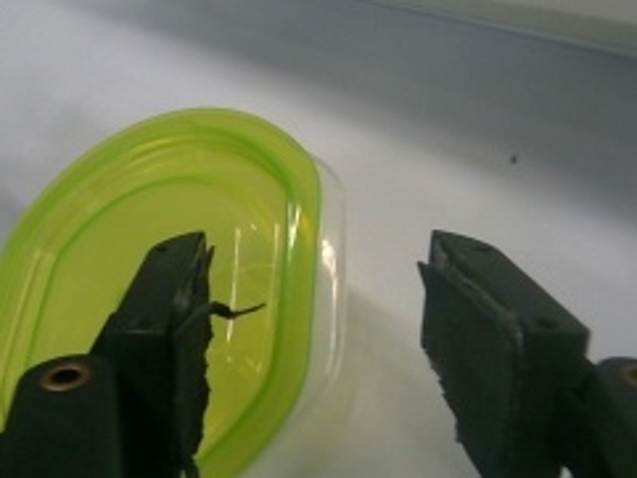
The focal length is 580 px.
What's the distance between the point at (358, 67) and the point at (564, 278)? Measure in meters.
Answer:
I get 0.110 m.
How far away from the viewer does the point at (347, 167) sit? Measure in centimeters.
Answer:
Depth: 20.0 cm.
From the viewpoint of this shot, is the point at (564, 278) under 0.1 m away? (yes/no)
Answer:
no
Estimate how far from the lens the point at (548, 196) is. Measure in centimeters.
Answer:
I'd estimate 16.5 cm.
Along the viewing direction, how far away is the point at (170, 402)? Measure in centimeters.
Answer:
7.3 cm.
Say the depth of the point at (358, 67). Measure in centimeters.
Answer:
Depth: 21.8 cm.
